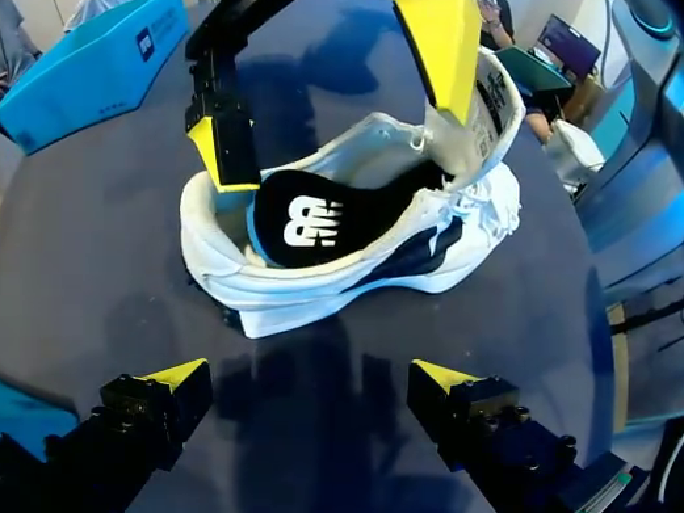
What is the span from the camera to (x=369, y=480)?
0.162 meters

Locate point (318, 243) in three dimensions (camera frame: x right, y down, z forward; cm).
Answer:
(-1.4, -0.8, 16.2)

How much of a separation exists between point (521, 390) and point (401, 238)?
21.2 cm

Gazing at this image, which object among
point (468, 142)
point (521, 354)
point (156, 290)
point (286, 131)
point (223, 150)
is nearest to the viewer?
point (223, 150)

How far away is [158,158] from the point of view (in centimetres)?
25.1

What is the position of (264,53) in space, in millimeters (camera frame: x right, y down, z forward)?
(-119, -344, 362)

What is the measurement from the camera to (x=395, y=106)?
0.327 m

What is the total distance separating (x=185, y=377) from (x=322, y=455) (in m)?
0.148

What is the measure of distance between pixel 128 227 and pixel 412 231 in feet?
0.847

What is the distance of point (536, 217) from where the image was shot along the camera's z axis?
28.7 centimetres

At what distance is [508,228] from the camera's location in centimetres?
20.5

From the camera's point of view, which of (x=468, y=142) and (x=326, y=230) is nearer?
(x=468, y=142)

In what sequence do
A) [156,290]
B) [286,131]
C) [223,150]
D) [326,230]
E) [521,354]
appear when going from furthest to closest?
1. [286,131]
2. [521,354]
3. [156,290]
4. [326,230]
5. [223,150]

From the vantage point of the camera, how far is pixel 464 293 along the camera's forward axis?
0.233 meters

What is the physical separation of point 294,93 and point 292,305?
0.937 feet

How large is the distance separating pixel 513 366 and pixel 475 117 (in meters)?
0.217

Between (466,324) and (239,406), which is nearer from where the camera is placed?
(239,406)

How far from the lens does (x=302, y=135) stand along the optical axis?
28.3 centimetres

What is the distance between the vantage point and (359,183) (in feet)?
0.607

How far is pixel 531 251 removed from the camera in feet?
0.868

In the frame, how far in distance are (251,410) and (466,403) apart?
0.541ft

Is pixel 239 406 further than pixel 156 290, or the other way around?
pixel 156 290

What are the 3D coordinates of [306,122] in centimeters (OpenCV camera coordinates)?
(-3.8, -15.5, 29.3)
